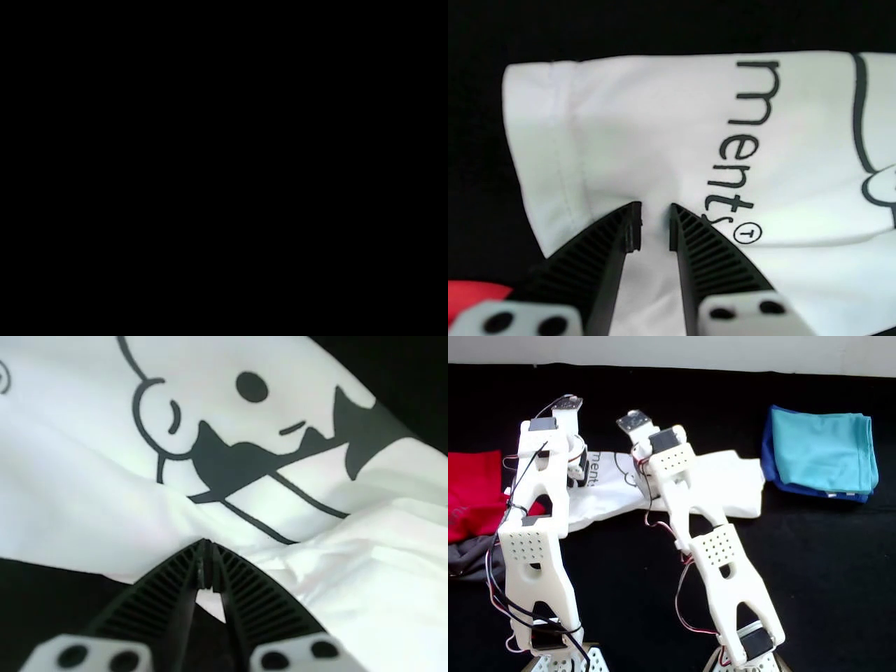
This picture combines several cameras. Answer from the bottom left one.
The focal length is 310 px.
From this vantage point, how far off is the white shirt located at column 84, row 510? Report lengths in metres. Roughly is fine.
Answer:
Approximately 0.12 metres
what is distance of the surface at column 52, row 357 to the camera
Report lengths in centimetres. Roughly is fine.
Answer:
Approximately 10 centimetres
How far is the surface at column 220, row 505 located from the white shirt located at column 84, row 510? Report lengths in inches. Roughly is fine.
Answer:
Approximately 2 inches
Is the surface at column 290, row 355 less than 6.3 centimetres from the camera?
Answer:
Nope
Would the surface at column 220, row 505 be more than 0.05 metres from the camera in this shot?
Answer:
Yep
